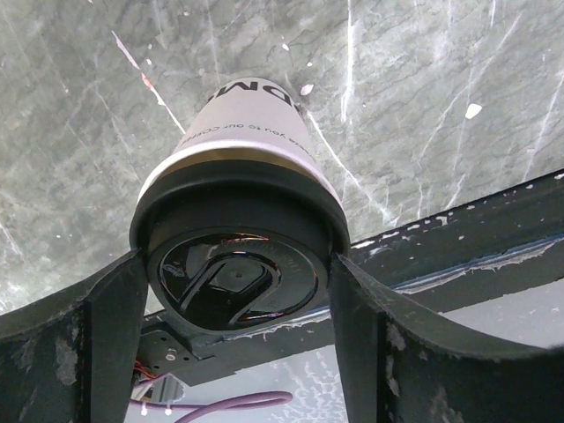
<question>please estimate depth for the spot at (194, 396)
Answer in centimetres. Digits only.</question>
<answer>46.3</answer>
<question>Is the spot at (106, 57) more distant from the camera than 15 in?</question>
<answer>no</answer>
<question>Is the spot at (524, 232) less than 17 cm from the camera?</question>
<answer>no</answer>
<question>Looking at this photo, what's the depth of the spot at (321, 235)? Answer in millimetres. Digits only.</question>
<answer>136</answer>
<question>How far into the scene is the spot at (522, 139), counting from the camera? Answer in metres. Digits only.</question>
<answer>0.262</answer>
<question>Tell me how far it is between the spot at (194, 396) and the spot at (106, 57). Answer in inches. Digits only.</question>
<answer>15.9</answer>
